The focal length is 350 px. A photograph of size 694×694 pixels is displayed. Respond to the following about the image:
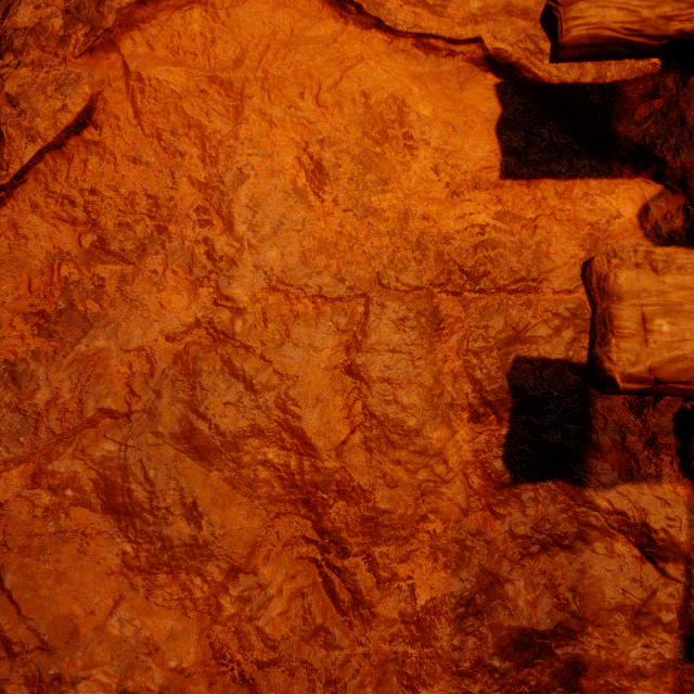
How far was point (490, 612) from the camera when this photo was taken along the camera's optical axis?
37.8 inches

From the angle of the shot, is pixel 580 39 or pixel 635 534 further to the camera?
pixel 635 534

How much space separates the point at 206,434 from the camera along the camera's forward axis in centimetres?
93

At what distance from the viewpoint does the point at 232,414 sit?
0.93 meters

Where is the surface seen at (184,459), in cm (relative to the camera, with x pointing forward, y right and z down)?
(91, -43, 30)

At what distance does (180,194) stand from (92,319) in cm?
43

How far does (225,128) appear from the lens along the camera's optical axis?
1.00 meters

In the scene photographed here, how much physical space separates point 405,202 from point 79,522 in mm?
1177

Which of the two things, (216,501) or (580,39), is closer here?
(580,39)

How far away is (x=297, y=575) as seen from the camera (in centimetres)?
94

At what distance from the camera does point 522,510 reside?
973 mm

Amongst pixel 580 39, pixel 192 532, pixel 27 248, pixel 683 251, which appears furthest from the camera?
pixel 27 248

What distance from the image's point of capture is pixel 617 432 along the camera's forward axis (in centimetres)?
96

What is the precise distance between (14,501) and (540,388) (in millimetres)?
1392

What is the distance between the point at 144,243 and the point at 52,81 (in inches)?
22.0

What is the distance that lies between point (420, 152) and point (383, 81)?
0.78ft

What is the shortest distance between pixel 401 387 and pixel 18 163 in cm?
127

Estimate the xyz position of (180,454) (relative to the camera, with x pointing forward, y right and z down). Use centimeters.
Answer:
(91, -44, 28)

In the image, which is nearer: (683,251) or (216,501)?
(683,251)

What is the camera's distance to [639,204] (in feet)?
3.23

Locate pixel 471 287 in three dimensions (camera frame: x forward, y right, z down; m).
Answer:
(0.97, 0.35, -0.17)

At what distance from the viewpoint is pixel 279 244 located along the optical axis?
0.97 metres

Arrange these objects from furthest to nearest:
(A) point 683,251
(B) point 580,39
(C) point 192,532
(C) point 192,532, (B) point 580,39, (A) point 683,251
